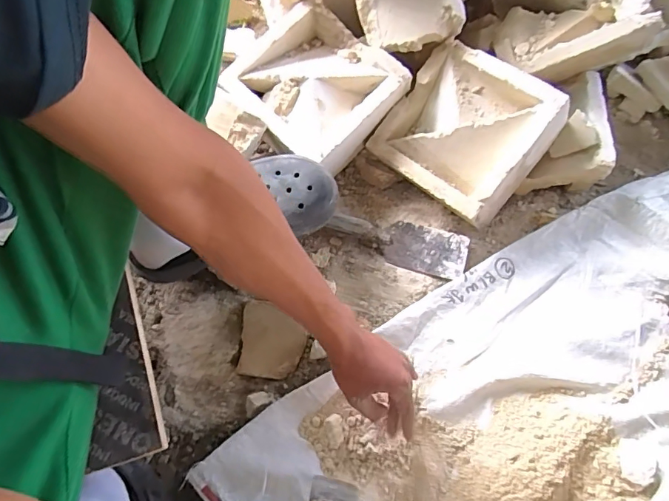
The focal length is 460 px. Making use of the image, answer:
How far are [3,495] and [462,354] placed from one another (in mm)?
501

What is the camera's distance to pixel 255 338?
0.606 meters

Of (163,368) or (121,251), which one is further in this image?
(163,368)

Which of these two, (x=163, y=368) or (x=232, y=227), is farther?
(x=163, y=368)

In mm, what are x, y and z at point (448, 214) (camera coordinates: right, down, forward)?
(168, -53, 676)

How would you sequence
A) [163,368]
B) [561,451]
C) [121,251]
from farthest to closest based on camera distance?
[163,368], [561,451], [121,251]

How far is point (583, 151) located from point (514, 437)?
408 millimetres

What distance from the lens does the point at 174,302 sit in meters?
0.638

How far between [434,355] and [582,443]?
0.200 meters

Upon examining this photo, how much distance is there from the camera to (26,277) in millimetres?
322

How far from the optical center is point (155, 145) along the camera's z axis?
0.277m

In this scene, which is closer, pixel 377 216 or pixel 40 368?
pixel 40 368

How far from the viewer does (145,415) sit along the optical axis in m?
0.471

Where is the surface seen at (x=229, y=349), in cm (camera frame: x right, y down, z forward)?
(-14.1, 13.3, 61.3)

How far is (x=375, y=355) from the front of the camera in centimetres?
48.6

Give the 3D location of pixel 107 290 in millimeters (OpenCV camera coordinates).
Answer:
(-204, 36, 410)

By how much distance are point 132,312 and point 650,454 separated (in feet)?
2.082

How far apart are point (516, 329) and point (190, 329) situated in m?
0.444

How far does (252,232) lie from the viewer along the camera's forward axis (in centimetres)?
35.1

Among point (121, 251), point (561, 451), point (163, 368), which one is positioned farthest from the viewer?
point (163, 368)

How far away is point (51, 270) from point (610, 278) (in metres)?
0.673

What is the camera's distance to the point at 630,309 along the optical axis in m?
0.627

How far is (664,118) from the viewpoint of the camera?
759 millimetres
